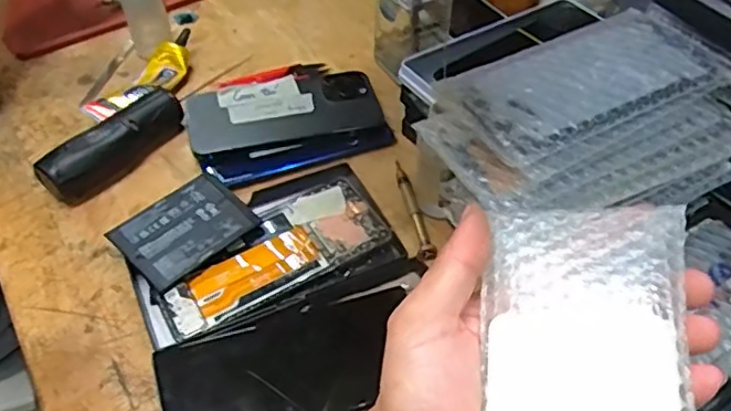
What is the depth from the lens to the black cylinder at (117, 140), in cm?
50.9
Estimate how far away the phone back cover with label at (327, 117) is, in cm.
54.3
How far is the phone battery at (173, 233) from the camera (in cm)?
44.9
